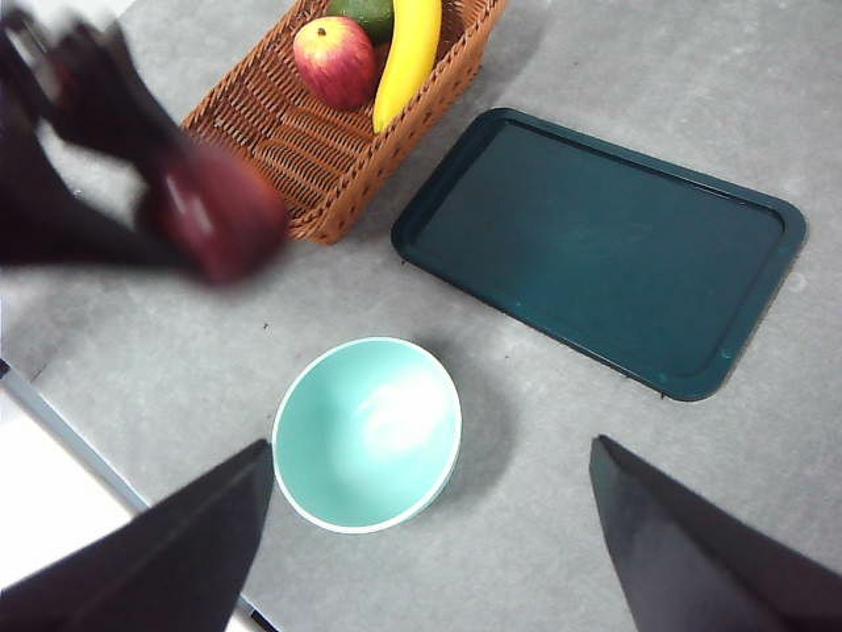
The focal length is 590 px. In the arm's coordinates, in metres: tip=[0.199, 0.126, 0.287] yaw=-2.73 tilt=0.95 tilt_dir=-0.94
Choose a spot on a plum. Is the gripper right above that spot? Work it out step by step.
Plum: at (216, 211)
Going straight down, the gripper lands at: (557, 598)
Error right in the picture ≈ -0.094 m
Error up in the picture ≈ 0.110 m
Picture right, in the arm's axes = (cos(yaw), sin(yaw)) = (cos(-2.73), sin(-2.73)) = (-0.916, -0.400)
Picture up, in the arm's axes = (-sin(yaw), cos(yaw)) = (0.400, -0.916)
Move = error right × picture right + error up × picture up = -0.094 × (-0.916, -0.400) + 0.110 × (0.400, -0.916) = (0.130, -0.063) m
Target = tip + move = (0.199, 0.126) + (0.130, -0.063) = (0.329, 0.063) m
Distance to move = √(0.130² + (-0.063)²) = 0.144 m
Lined up (within 0.02 m)? 0.144 ≥ 0.02, so no
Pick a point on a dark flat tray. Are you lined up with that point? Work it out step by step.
Dark flat tray: at (607, 250)
Going straight down, the gripper lands at: (557, 598)
Error right in the picture ≈ 0.059 m
Error up in the picture ≈ 0.226 m
Picture right, in the arm's axes = (cos(yaw), sin(yaw)) = (cos(-2.73), sin(-2.73)) = (-0.916, -0.400)
Picture up, in the arm's axes = (-sin(yaw), cos(yaw)) = (0.400, -0.916)
Move = error right × picture right + error up × picture up = 0.059 × (-0.916, -0.400) + 0.226 × (0.400, -0.916) = (0.036, -0.231) m
Target = tip + move = (0.199, 0.126) + (0.036, -0.231) = (0.235, -0.105) m
Distance to move = √(0.036² + (-0.231)²) = 0.234 m
Lined up (within 0.02 m)? 0.234 ≥ 0.02, so no
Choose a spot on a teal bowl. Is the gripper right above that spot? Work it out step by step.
Teal bowl: at (367, 433)
Going straight down, the gripper lands at: (557, 598)
Error right in the picture ≈ -0.119 m
Error up in the picture ≈ 0.103 m
Picture right, in the arm's axes = (cos(yaw), sin(yaw)) = (cos(-2.73), sin(-2.73)) = (-0.916, -0.400)
Picture up, in the arm's axes = (-sin(yaw), cos(yaw)) = (0.400, -0.916)
Move = error right × picture right + error up × picture up = -0.119 × (-0.916, -0.400) + 0.103 × (0.400, -0.916) = (0.150, -0.047) m
Target = tip + move = (0.199, 0.126) + (0.150, -0.047) = (0.349, 0.079) m
Distance to move = √(0.150² + (-0.047)²) = 0.157 m
Lined up (within 0.02 m)? 0.157 ≥ 0.02, so no
